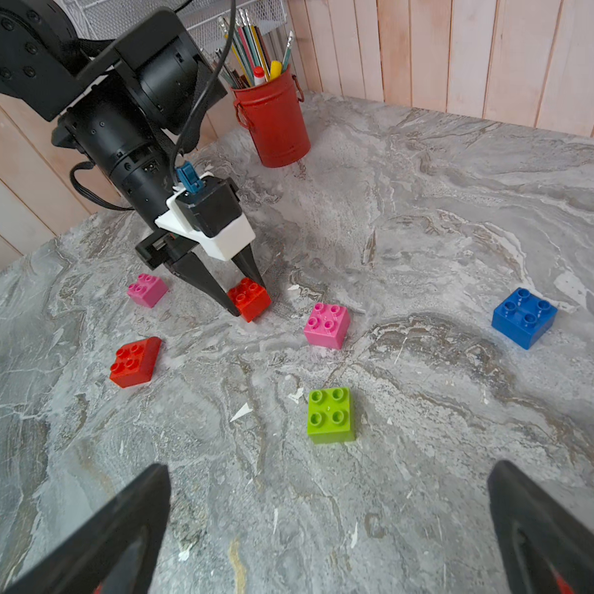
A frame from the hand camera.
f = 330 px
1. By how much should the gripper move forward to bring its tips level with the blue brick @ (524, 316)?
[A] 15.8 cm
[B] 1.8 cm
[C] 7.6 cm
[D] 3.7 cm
A
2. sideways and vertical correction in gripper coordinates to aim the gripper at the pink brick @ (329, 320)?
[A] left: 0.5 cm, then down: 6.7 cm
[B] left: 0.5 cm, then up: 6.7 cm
A
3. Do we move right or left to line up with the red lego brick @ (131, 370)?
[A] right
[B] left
B
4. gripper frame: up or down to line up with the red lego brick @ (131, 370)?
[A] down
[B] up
A
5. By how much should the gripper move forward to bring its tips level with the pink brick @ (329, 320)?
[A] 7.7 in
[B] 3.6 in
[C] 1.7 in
A
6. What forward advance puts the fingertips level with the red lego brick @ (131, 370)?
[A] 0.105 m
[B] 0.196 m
B
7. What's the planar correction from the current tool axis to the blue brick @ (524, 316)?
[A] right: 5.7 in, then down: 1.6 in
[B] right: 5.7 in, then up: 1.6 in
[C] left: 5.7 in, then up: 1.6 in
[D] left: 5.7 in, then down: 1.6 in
A
